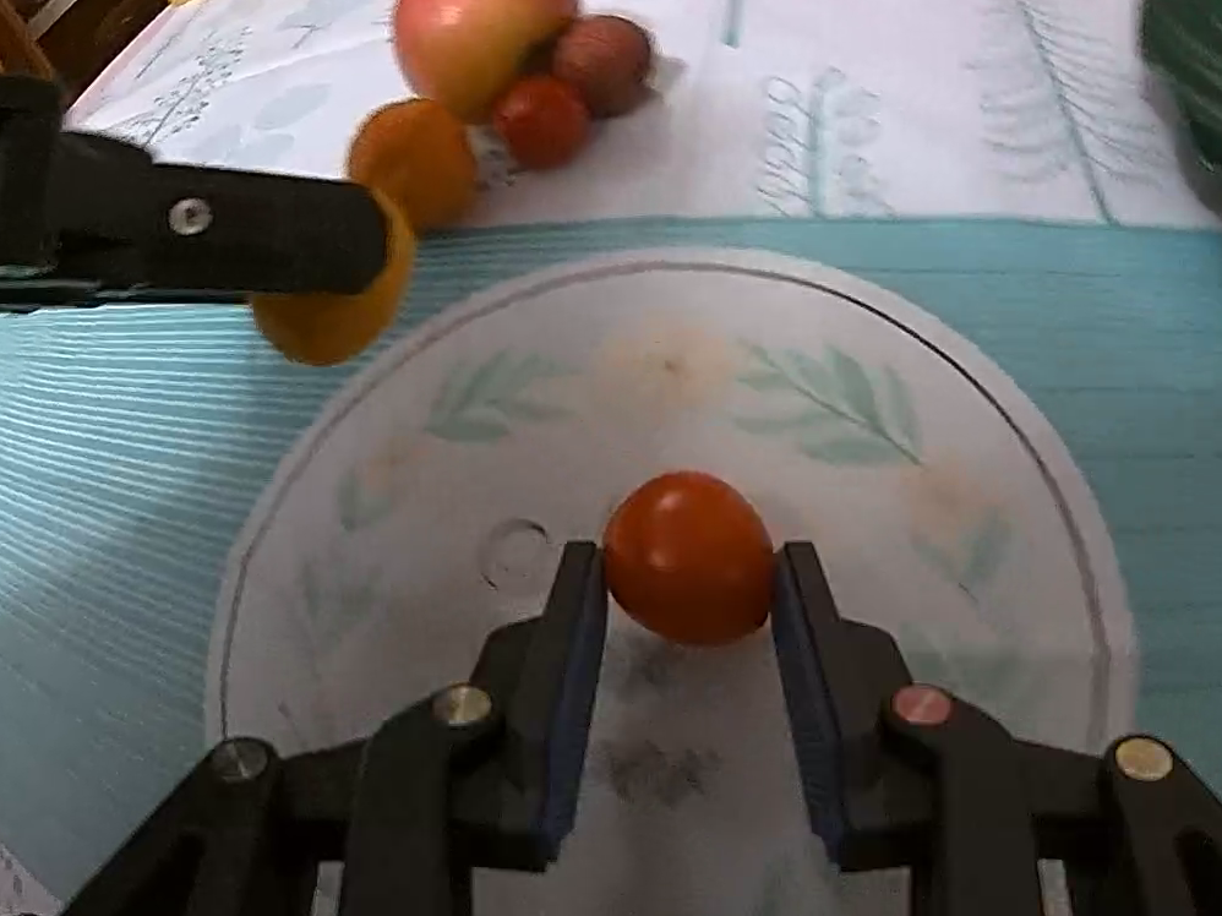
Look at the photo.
Suppose you trimmed away the left half of the picture. Would most of the yellow round fruit at 314,328 remain?

no

Scanning the photo from right to left, which object comes up first: the red tomato at 538,119 or the yellow round fruit at 314,328?

the red tomato

Comparing closeness to the camera, which of these claims is accurate: the yellow round fruit at 314,328 is nearer or the red tomato at 538,119 is nearer?

the yellow round fruit is nearer

For an observer way out past the red tomato at 538,119 and the yellow round fruit at 314,328, facing the camera, which would be the foreground object, the yellow round fruit at 314,328 or the red tomato at 538,119?

the red tomato

